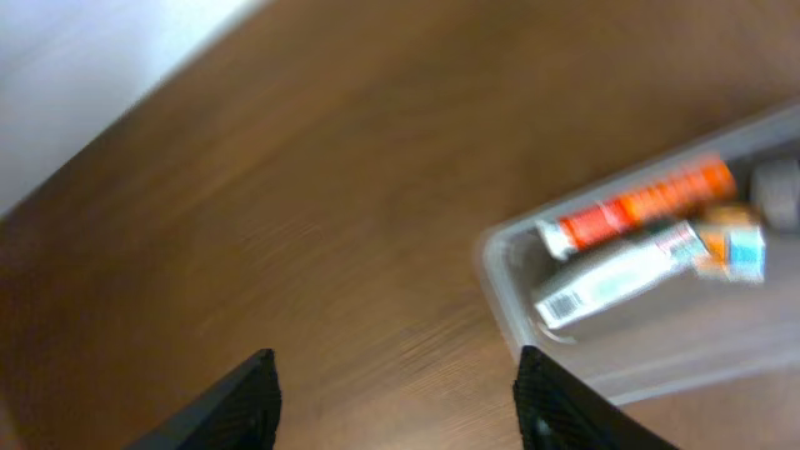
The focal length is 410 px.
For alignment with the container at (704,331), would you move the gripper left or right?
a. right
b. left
a. right
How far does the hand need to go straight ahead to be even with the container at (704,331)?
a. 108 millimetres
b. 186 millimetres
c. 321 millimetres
b. 186 millimetres
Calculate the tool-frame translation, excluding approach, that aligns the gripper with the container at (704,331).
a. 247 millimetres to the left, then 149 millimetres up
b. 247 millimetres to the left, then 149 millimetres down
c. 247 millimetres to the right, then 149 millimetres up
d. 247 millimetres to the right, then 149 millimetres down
d. 247 millimetres to the right, then 149 millimetres down
